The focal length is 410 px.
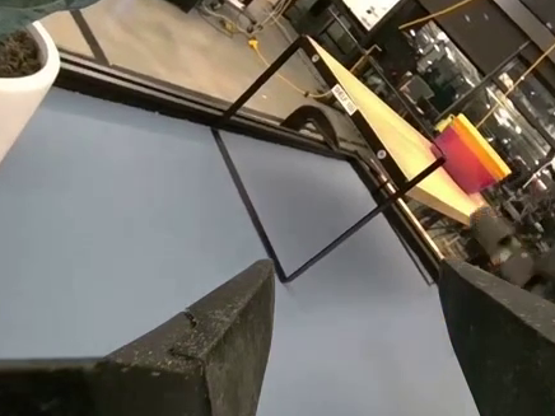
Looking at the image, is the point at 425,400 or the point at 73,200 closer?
the point at 73,200

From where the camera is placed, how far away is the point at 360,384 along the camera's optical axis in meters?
0.389

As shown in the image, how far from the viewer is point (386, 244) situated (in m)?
0.707

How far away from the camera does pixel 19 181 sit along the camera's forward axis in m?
0.275

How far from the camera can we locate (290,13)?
481.7cm

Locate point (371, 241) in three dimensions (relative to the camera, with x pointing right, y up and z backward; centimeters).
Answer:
(15.5, -5.4, -66.7)

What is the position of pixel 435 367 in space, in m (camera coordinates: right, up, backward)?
(0.214, -0.215, -0.534)

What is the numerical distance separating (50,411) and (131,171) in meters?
0.338

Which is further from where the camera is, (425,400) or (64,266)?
(425,400)

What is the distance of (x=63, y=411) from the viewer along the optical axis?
38 millimetres

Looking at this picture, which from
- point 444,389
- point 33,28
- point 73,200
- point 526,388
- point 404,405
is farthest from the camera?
point 444,389

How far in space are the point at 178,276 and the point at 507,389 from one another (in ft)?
0.892

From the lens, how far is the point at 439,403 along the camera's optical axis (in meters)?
0.477

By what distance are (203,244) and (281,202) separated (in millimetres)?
177

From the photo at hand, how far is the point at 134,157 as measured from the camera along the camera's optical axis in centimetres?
37.2

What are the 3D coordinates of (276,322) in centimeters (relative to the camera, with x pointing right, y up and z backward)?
(0.0, -10.0, -36.3)

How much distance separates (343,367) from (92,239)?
24.8cm

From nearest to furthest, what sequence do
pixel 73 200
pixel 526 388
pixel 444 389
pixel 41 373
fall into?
pixel 41 373 < pixel 526 388 < pixel 73 200 < pixel 444 389

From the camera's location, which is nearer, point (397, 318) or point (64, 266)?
point (64, 266)

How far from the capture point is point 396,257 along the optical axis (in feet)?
2.323

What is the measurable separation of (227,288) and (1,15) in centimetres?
17.3

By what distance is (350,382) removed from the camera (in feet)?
1.249

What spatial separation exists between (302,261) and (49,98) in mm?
281
